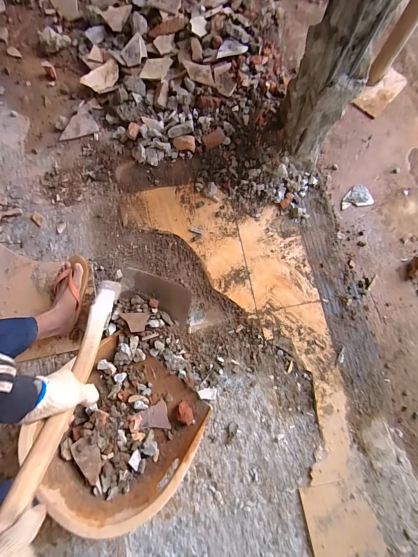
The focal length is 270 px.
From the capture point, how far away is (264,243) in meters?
0.891

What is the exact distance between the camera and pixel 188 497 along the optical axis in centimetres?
76.2

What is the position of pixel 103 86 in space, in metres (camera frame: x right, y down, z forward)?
(-0.388, -0.703, 0.996)

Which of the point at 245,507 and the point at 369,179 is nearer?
the point at 245,507

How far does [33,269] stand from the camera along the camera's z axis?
0.885m

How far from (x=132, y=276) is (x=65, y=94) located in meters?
0.781

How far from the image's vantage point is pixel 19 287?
86.8cm

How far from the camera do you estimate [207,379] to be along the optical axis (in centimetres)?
81.7

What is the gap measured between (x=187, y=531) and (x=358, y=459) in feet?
1.673

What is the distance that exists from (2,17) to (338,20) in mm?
1273

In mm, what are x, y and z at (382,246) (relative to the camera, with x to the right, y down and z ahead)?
(587, -107, 917)

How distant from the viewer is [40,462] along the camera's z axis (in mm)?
365

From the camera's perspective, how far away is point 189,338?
2.765 feet

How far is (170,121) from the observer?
3.015 feet

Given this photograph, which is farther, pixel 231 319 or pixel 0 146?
pixel 0 146

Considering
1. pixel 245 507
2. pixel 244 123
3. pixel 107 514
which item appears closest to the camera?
pixel 107 514

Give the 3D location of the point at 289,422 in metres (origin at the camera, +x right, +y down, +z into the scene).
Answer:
(0.237, 0.421, 0.791)

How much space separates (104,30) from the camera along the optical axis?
3.407ft

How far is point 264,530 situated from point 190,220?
92.5 cm

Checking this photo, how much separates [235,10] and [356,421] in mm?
1405

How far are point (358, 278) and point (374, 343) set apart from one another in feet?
0.683

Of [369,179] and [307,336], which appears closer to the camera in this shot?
[307,336]

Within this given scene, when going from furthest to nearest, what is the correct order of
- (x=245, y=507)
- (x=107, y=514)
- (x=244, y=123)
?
(x=244, y=123)
(x=245, y=507)
(x=107, y=514)
